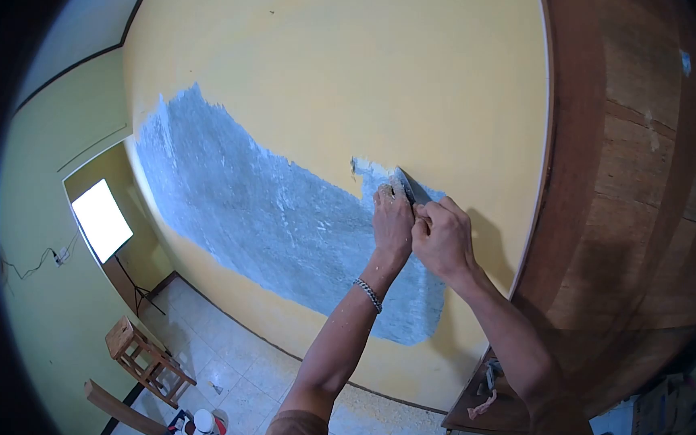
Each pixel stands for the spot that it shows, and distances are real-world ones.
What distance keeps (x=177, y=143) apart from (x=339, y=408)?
1807 mm

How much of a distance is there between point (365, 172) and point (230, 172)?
0.509 metres

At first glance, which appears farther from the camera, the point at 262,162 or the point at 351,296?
the point at 262,162

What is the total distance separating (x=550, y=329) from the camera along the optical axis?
337 mm

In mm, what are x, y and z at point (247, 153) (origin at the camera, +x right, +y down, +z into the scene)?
(-294, -184, 664)

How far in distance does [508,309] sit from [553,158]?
0.669ft

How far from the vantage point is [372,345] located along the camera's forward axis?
0.903 meters

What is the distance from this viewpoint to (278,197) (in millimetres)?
683

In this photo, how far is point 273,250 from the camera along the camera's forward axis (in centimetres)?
86.1

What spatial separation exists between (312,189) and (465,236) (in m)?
0.399

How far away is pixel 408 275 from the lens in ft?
1.931

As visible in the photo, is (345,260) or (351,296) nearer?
(351,296)

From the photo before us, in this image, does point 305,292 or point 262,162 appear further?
point 305,292

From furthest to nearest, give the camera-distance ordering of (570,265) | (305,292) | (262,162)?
(305,292)
(262,162)
(570,265)

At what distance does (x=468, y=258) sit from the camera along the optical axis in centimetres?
29.0

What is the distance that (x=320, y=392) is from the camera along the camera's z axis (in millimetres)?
284

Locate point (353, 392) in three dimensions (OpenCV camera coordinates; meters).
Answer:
(-0.001, 1.214, 1.415)

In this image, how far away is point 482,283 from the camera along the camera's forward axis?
0.278 m

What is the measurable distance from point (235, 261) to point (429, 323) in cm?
94.4

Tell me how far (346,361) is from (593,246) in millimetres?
407

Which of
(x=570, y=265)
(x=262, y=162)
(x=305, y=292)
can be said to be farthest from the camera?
(x=305, y=292)

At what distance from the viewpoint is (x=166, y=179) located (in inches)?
48.33

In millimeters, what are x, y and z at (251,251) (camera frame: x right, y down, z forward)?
(-405, 137, 974)
